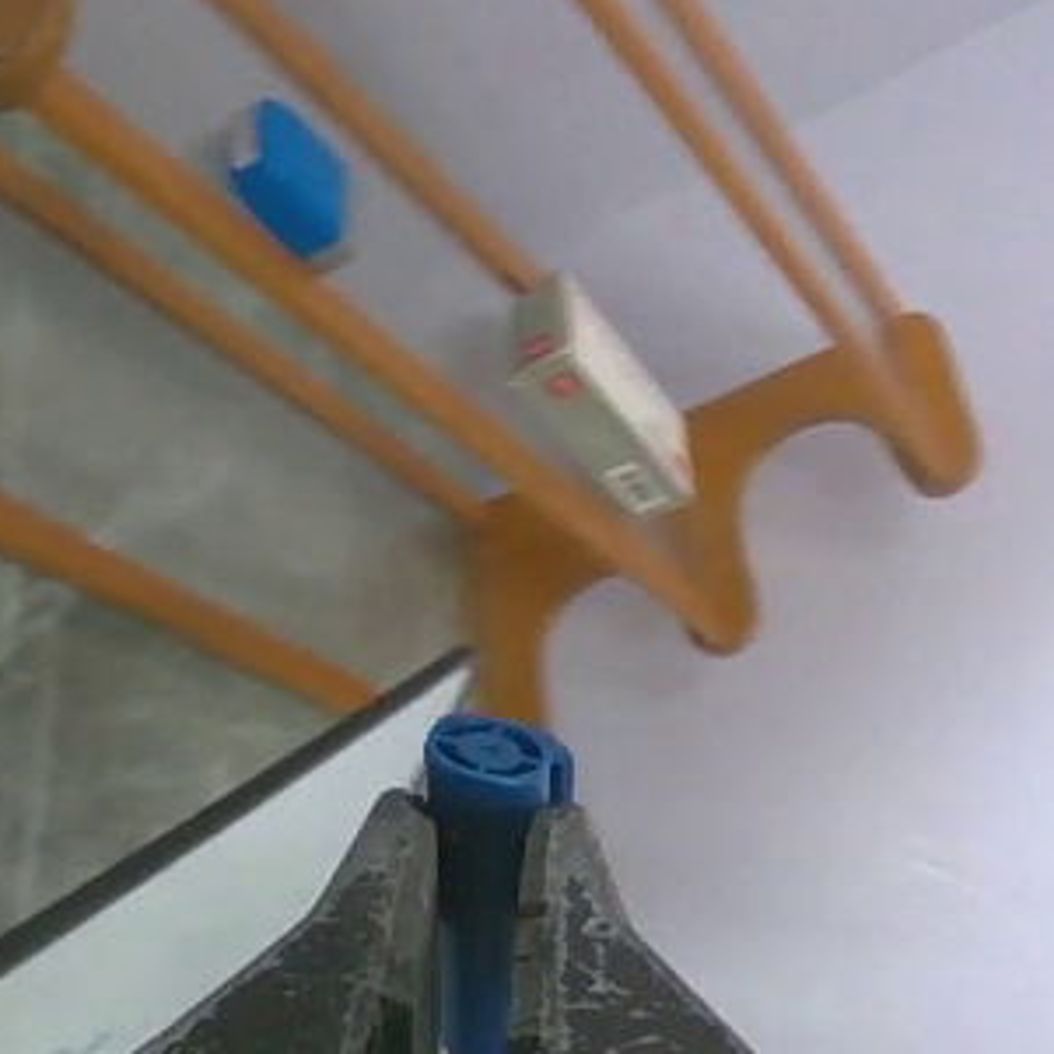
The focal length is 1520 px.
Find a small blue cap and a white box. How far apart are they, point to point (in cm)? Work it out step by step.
Small blue cap: at (495, 768), depth ≈ 13.7 cm
White box: at (600, 393), depth ≈ 66.7 cm
Gap in the image plane ≈ 12.3 cm
Depth gap = 66.7 - 13.7 = 53.0 cm
Straight-line distance = √(gap in the image plane² + depth gap²) = √(12.3² + 53.0²) = 54.4 cm
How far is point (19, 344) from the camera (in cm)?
62.8
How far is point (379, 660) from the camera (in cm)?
79.0
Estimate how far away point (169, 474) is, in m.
0.688
